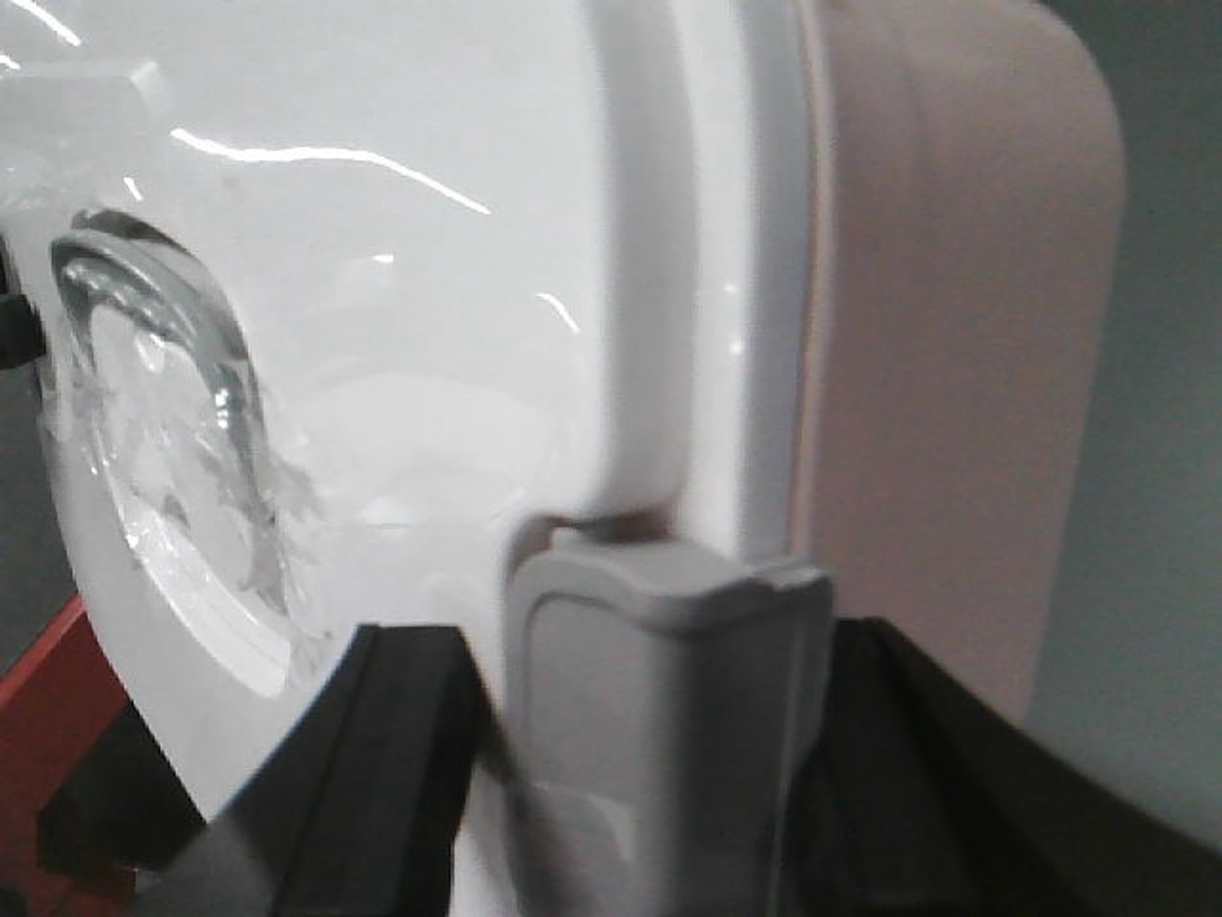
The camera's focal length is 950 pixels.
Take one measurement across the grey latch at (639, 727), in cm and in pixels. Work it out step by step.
True span: about 3.4 cm
Opposite edges: (503, 725), (818, 731)
Span in pixels = sqrt((818 - 503)^2 + (731 - 725)^2) = 315 px
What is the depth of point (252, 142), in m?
0.127
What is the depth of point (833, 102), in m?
0.085
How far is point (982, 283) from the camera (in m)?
0.106
